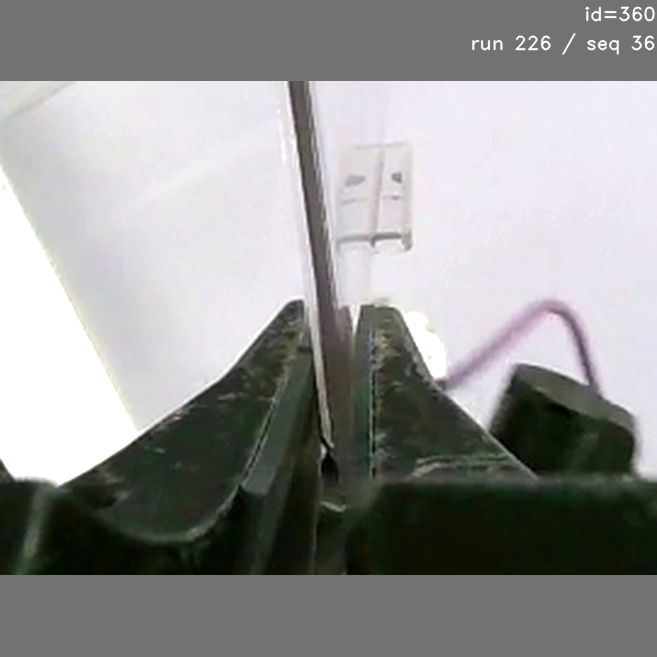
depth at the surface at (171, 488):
80 mm.
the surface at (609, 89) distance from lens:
707 mm.
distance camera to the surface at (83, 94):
826 mm.
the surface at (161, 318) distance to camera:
849 mm.
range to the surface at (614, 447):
460 mm.
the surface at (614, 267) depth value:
733 mm.
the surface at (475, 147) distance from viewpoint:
744 mm.
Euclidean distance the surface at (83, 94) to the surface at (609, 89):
445 mm.
